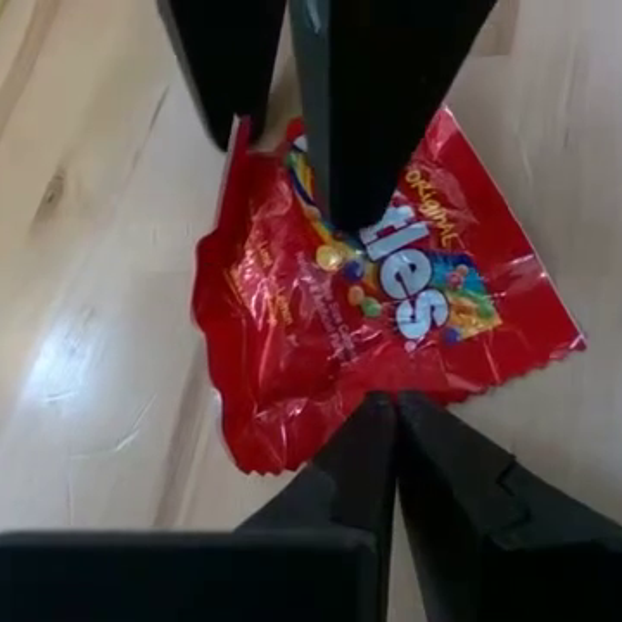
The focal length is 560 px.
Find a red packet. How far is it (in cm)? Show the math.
Pixel: (413, 304)
Edge pixels: (198, 326), (504, 202)
Size in pixels = √((504 − 198)² + (326 − 202)²) = 330 px
Actual size ≈ 6.3 cm
Depth = focal length × actual size ÷ size in pixels = 560 × 6.3 ÷ 330 = 10.7 cm
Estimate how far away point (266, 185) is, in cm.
11.9
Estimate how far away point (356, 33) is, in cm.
7.9
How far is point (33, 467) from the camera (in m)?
0.120
